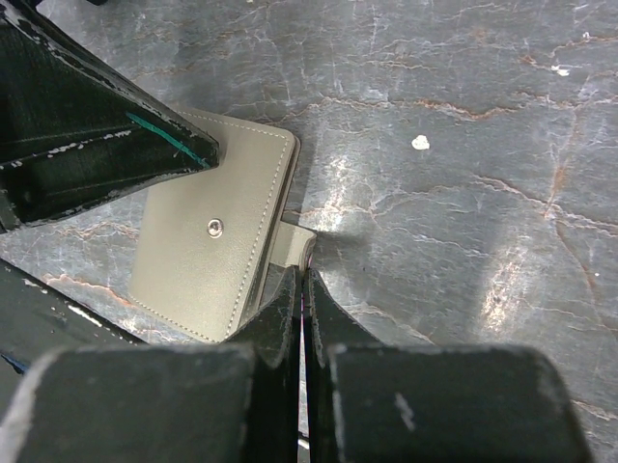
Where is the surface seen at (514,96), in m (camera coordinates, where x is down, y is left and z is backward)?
(-0.053, -0.081, -0.147)

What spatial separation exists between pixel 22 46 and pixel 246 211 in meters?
0.099

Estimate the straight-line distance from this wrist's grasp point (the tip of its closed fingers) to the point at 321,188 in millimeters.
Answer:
49

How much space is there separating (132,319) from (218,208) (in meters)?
0.100

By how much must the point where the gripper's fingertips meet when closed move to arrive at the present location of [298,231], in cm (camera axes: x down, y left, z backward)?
(-1.8, 0.2, -3.4)

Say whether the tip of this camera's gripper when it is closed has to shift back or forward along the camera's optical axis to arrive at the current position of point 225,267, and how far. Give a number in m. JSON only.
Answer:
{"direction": "forward", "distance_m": 0.035}

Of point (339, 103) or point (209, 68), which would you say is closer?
point (339, 103)

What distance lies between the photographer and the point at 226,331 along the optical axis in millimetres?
184

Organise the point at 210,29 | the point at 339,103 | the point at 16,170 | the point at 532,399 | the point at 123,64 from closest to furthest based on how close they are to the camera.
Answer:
the point at 532,399 → the point at 16,170 → the point at 339,103 → the point at 210,29 → the point at 123,64

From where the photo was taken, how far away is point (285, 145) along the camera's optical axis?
0.173m

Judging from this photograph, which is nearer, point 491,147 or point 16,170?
point 16,170

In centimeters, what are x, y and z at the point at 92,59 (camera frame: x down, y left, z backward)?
(-6.1, 7.5, -13.1)

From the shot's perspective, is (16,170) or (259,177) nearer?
(16,170)

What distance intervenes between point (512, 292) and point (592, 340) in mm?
32

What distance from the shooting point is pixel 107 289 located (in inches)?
9.26

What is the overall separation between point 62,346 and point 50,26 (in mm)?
209

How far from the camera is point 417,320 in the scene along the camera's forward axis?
0.165 m

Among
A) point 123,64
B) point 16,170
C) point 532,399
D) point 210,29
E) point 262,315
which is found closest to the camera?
point 532,399

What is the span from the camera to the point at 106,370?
3.3cm

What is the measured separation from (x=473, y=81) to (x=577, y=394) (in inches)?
5.07

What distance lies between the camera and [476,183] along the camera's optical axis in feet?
0.504

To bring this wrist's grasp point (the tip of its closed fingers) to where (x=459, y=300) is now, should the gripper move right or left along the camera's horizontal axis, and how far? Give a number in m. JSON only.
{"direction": "right", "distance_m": 0.066}

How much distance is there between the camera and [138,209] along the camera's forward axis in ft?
0.729

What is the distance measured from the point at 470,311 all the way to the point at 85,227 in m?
0.229

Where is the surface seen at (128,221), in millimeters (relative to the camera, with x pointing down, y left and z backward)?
(-7, 107, -226)

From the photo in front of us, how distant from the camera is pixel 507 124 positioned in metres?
0.148

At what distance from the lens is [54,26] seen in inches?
5.08
